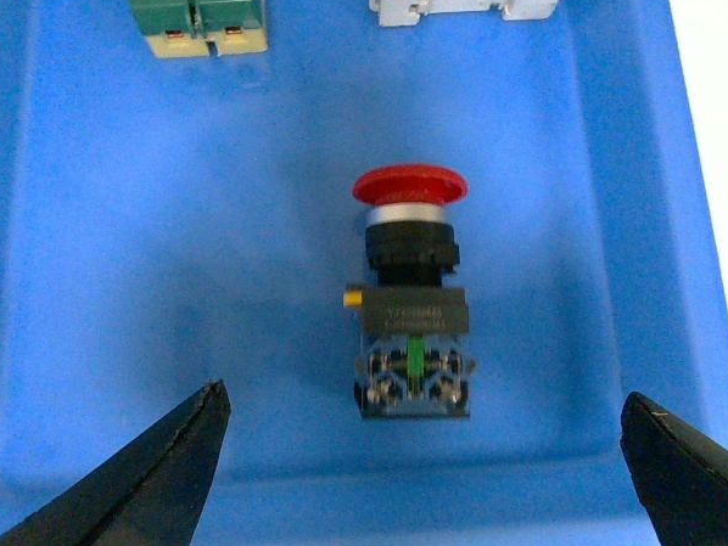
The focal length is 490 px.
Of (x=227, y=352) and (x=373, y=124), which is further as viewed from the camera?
(x=373, y=124)

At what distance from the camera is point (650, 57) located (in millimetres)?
172

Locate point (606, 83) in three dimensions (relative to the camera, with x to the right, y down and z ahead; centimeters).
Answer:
(9.4, -7.3, 18.6)

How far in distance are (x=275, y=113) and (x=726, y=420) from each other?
7.41 inches

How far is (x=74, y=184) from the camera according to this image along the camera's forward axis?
0.185 meters

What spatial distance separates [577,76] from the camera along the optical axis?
20.0cm

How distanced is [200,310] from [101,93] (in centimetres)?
9.9

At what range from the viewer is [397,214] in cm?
15.0

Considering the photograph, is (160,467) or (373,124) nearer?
(160,467)

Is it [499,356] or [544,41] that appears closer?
[499,356]

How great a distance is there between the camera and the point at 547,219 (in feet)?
0.621

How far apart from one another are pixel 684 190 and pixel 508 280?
65mm

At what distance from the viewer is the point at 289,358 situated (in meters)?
0.172

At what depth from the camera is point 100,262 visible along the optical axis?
18.0 centimetres

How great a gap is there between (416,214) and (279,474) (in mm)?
96

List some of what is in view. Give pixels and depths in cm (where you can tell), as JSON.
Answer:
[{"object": "flat blue plastic tray", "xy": [107, 291], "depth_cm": 17.8}, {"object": "white terminal block", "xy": [465, 0]}, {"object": "green-and-cream switch block", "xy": [199, 12], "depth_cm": 17.2}]

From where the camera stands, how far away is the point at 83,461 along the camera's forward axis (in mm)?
163

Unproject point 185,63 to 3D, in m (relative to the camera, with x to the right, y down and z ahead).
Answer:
(-0.072, -0.084, 0.198)
